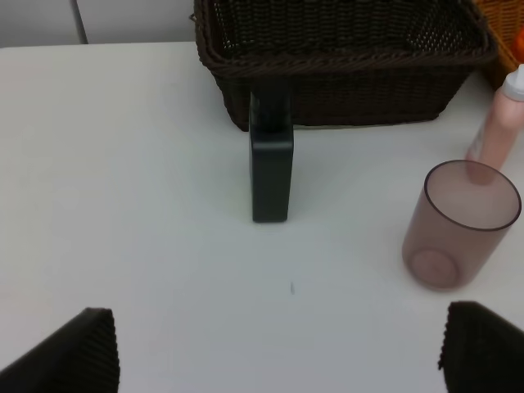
Q1. If the pink bottle seen at 494,142 and the dark pump bottle seen at 270,108 were packed in a box in reverse order from how the photo shows them, which side would the dark pump bottle seen at 270,108 be on, right or left? Answer in JSON.
A1. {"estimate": "right"}

Q2. If the pink bottle seen at 494,142 is tapped gently on its left side as the camera sees it, so it shifts a bit, are the dark pump bottle seen at 270,108 and the pink bottle seen at 494,142 closer together or further apart afterwards? Answer in JSON.
A2. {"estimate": "further apart"}

Q3. To keep a napkin apart from the dark basket seen at 363,61, which side of the photo, right or left, should it be placed on? Answer in JSON.
A3. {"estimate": "left"}

